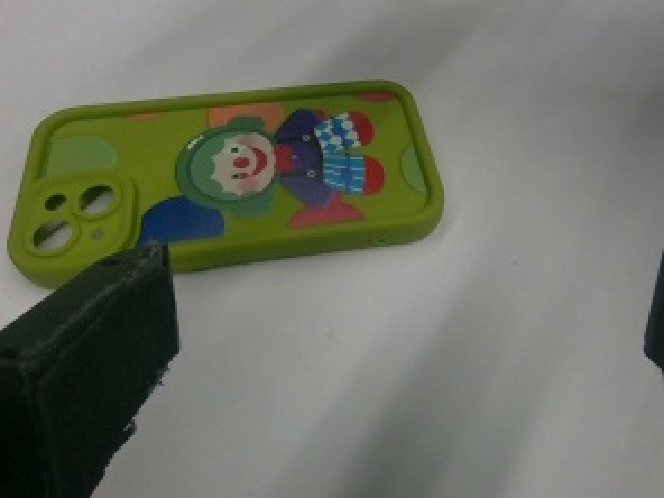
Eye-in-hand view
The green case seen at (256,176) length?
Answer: It's 5.9 inches long.
